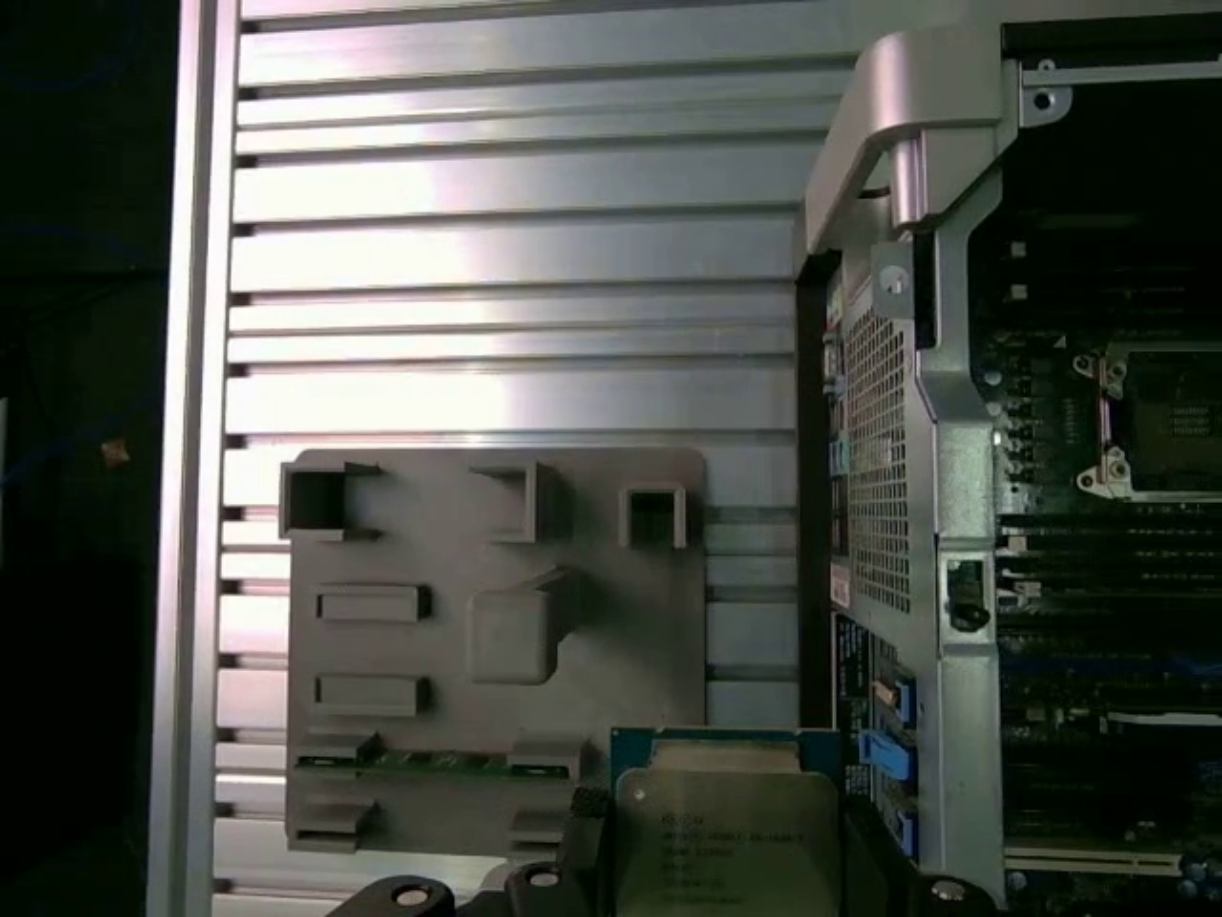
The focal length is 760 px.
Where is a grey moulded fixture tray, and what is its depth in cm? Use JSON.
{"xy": [499, 602], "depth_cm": 24.6}
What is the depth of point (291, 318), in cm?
41.4
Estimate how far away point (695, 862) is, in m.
0.141
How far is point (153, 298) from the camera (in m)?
1.275
